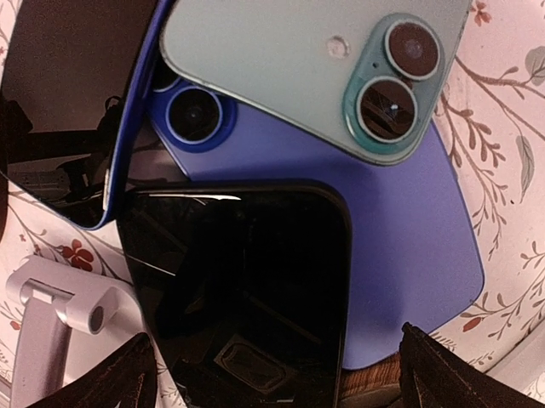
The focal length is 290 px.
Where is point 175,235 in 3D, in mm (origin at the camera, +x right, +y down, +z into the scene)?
(-28, 9, 80)

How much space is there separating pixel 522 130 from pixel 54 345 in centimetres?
18.4

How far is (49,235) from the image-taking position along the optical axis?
9.4 cm

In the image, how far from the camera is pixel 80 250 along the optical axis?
0.096 m

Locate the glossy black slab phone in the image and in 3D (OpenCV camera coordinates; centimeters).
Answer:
(238, 289), at (-1.0, 2.6, 8.4)

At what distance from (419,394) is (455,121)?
94 mm

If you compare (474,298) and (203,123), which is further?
(474,298)

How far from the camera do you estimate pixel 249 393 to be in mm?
101

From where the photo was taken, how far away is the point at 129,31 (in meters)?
0.058

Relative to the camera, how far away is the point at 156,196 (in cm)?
7.7

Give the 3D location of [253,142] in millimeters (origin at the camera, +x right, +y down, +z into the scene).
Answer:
(-6, -16, 78)

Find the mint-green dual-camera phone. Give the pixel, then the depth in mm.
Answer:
[289,59], 61 mm

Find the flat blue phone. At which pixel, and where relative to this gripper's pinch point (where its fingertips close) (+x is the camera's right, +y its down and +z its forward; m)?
(400,255), offset (0.040, -0.035, -0.005)

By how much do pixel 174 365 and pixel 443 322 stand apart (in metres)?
0.111

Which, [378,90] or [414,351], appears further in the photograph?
[414,351]

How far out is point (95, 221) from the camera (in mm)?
73

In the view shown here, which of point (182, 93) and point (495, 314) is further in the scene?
point (495, 314)

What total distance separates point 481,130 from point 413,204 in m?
0.040

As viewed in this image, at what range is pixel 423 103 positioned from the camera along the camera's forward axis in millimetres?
62

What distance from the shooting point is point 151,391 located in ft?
0.277
